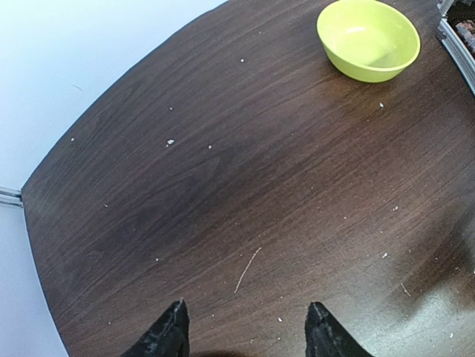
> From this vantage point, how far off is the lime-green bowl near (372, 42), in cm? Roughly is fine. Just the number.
24
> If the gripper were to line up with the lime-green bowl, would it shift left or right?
right
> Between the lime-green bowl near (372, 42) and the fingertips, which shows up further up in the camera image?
the lime-green bowl near (372, 42)
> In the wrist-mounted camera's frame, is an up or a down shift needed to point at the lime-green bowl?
up
